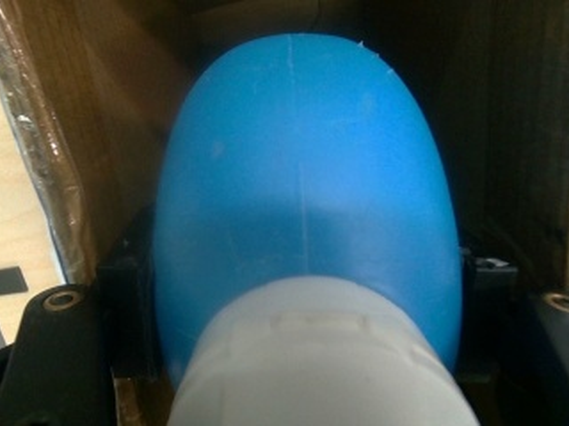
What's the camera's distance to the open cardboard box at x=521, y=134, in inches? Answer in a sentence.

In camera coordinates, the open cardboard box at x=521, y=134 has a depth of 3.2 inches.

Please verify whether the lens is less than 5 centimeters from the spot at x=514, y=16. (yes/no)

No

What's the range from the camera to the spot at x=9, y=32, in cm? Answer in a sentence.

The distance from the camera to the spot at x=9, y=32 is 6.2 centimeters.

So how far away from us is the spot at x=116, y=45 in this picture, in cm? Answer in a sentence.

From where the picture was taken, the spot at x=116, y=45 is about 9.0 centimeters away.

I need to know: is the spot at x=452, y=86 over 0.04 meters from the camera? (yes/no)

Yes

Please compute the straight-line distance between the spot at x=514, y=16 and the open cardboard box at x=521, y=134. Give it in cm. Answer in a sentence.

The distance from the spot at x=514, y=16 to the open cardboard box at x=521, y=134 is 2.3 centimeters.

